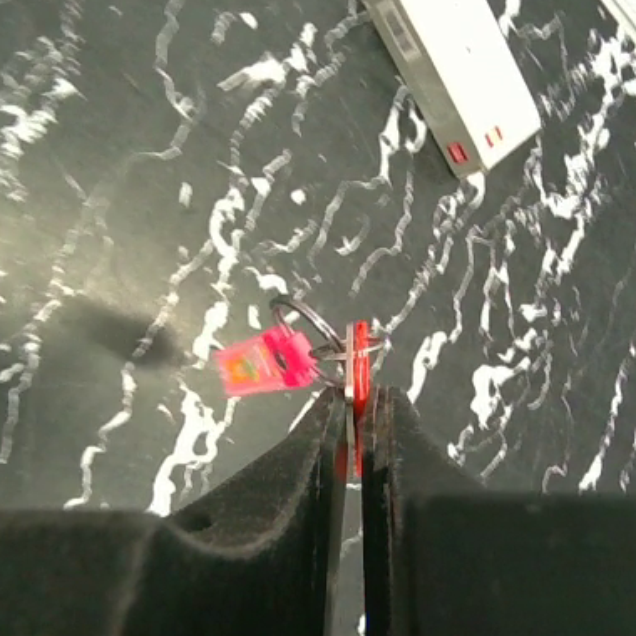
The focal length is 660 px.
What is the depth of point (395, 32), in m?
0.359
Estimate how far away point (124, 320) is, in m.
0.303
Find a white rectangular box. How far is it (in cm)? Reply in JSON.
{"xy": [432, 15], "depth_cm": 35.0}
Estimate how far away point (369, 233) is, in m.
0.372
